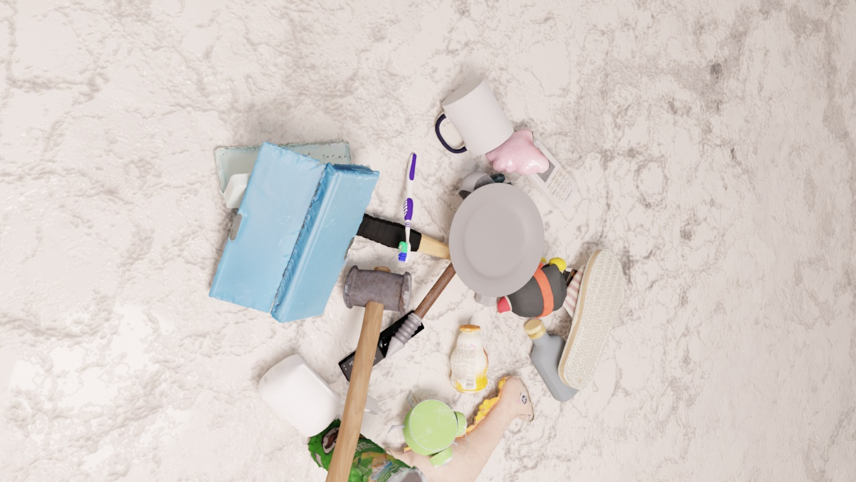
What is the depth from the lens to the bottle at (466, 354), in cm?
101.2
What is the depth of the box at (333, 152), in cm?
84.8
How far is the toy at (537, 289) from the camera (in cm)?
105.5
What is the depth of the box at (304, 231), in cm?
80.4
